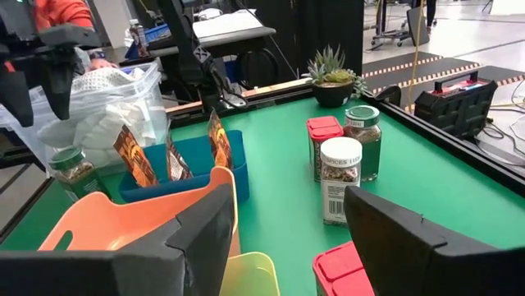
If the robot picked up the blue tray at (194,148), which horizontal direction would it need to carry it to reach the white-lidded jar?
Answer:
Right
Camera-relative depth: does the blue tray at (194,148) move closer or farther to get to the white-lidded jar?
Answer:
Closer
